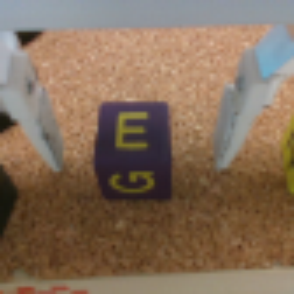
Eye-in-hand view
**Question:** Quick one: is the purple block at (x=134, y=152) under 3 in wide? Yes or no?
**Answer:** yes

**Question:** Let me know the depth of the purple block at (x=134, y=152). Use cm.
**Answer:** approximately 16.2 cm

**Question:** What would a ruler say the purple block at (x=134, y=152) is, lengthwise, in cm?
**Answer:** approximately 4.6 cm

